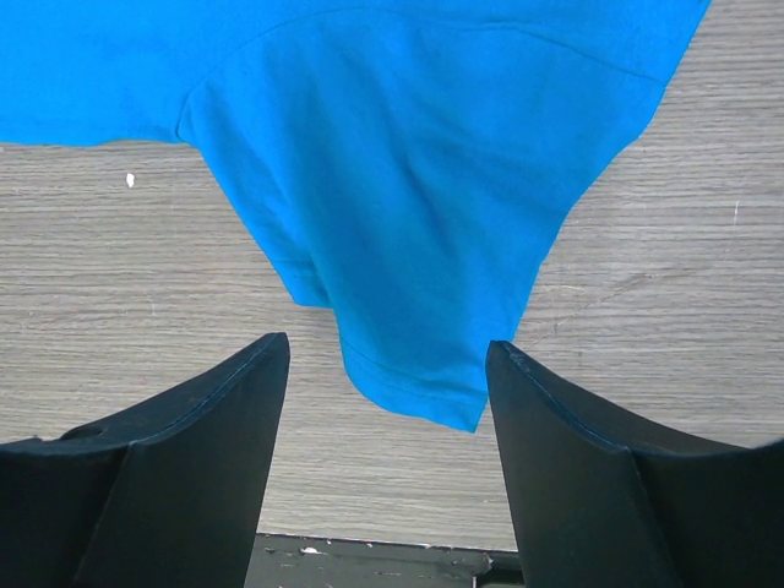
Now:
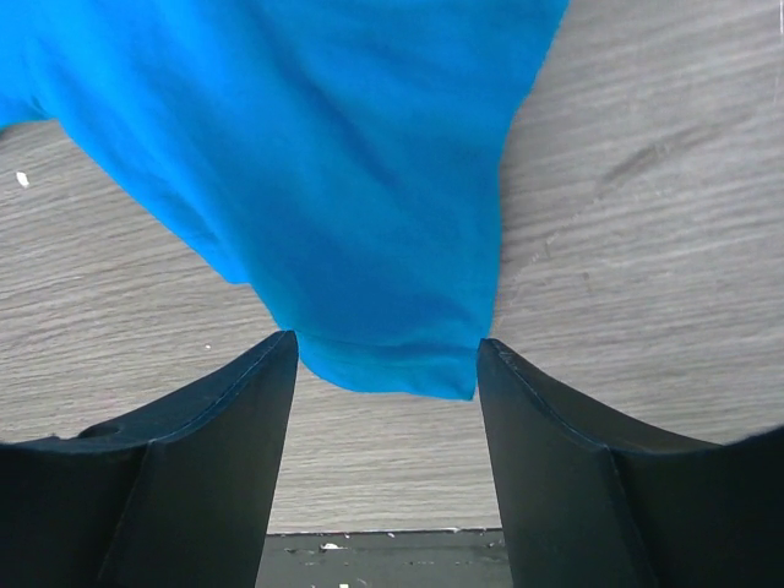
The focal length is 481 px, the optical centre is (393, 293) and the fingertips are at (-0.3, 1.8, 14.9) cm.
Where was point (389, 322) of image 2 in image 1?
[427, 361]
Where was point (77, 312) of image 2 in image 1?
[137, 302]
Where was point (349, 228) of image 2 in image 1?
[413, 282]
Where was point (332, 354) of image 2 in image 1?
[382, 378]
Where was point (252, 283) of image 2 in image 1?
[328, 309]
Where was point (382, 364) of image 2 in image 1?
[417, 393]
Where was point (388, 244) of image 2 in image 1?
[439, 300]
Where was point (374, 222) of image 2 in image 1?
[432, 281]
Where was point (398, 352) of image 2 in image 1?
[430, 385]
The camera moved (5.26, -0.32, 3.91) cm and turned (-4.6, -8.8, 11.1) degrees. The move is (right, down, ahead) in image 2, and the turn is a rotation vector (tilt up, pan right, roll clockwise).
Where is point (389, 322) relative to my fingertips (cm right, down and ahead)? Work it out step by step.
Match in image 1: (427, 361)
Lens distortion: small
Corrected for the turn = (427, 361) rotated by (4.6, 8.8, -11.1) degrees = (511, 308)
Shift in x = 511 - 389 = 122 px
Pixels from centre = 511 - 393 = 118 px
Depth = (focal length * move right - pixels from centre * move ahead) / shift = (481 * 5.26 - 118 * 3.91) / 122 = (2530.06 - 461.38) / 122 = 2068.68 / 122 = 17.0 cm
Right of the camera = (x - centre x) * depth / focal length = (389 - 393) * 17.0 / 481 = -0.1 cm
Down from the camera = (y - centre y) * depth / focal length = (322 - 293) * 17.0 / 481 = 1.0 cm
From the fingertips = (right, down, depth) - fingertips = (-0.1, 1.0, 17.0) - (-0.3, 1.8, 14.9) = (0.2, -0.8, 2.1) cm
Between the fingers? no
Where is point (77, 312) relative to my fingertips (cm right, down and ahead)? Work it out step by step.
Match in image 1: (137, 302)
Lens distortion: small
Corrected for the turn = (137, 302) rotated by (4.6, 8.8, -11.1) degrees = (228, 303)
Shift in x = 228 - 77 = 151 px
Pixels from centre = 228 - 393 = -165 px
Depth = (focal length * move right - pixels from centre * move ahead) / shift = (481 * 5.26 - (-165) * 3.91) / 151 = (2530.06 - (-645.15)) / 151 = 3175.21 / 151 = 21.0 cm
Right of the camera: about -13.9 cm
Down from the camera: about 0.9 cm
From the fingertips = (right, down, depth) - fingertips = (-13.9, 0.9, 21.0) - (-0.3, 1.8, 14.9) = (-13.6, -0.9, 6.1) cm
Between the fingers? no
